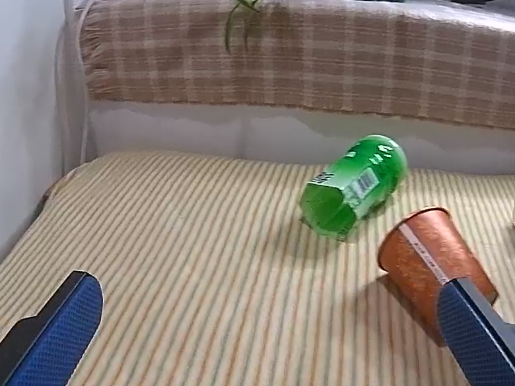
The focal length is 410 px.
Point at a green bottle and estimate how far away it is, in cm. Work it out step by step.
Location: (350, 188)
Opposite edges: (333, 163), (373, 206)
Span in pixels = sqrt((373 - 333)^2 + (206 - 163)^2) = 59 px
Actual span: about 5.5 cm
Distance = focal length * actual span / span in pixels = 410 * 5.5 / 59 = 38.2 cm
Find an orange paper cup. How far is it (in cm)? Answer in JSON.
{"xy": [423, 253], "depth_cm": 27.3}
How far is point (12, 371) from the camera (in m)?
0.06
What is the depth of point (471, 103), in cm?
45.8
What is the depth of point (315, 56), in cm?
46.2
